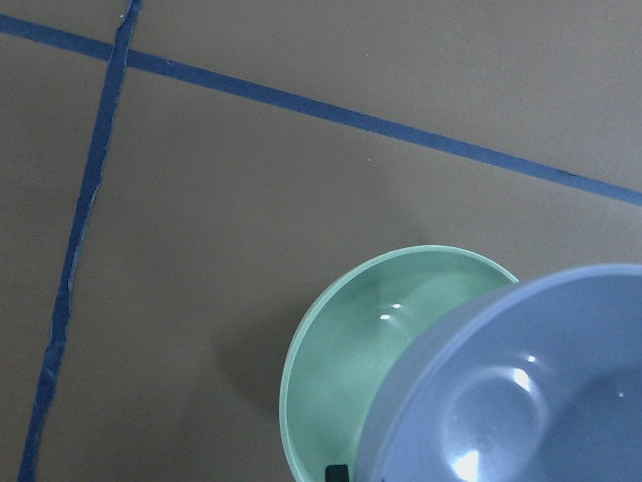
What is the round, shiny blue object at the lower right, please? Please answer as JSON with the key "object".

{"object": "bowl"}

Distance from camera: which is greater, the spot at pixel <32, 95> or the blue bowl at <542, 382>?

spot at pixel <32, 95>

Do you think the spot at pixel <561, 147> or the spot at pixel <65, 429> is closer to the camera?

spot at pixel <65, 429>

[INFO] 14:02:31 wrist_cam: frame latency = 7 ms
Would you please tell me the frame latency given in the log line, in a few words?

7 ms

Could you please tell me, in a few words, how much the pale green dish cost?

Sorry, the photo can't show that.

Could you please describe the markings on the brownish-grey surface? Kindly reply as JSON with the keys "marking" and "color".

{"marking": "crossing lines", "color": "blue"}

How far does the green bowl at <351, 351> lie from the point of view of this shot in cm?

27.0

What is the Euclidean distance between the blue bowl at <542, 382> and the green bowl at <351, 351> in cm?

10.2

